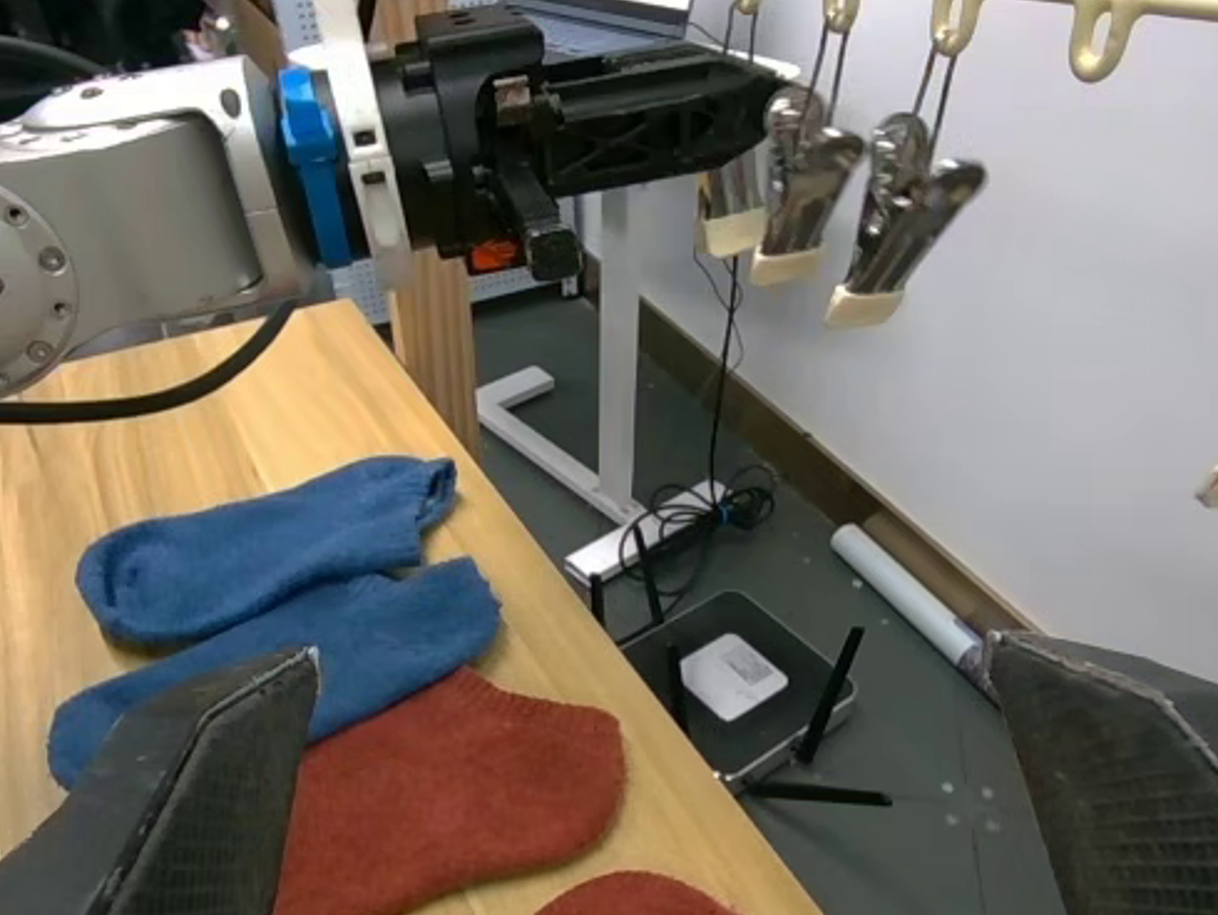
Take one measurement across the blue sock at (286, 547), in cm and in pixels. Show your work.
True size ≈ 16.7 cm
Endpoints: (88, 603), (452, 502)
Size in pixels = √((452 − 88)² + (603 − 502)²) = 378 px
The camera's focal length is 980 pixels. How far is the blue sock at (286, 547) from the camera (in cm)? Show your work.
Distance from the camera = focal length × true size ÷ size in pixels = 980 × 16.7 ÷ 378 = 43.3 cm
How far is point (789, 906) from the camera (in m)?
0.322
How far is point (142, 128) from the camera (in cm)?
23.5
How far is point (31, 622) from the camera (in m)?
0.428
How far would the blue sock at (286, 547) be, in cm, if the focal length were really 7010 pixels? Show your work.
Distance from the camera = focal length × true size ÷ size in pixels = 7010 × 16.7 ÷ 378 = 309.7 cm
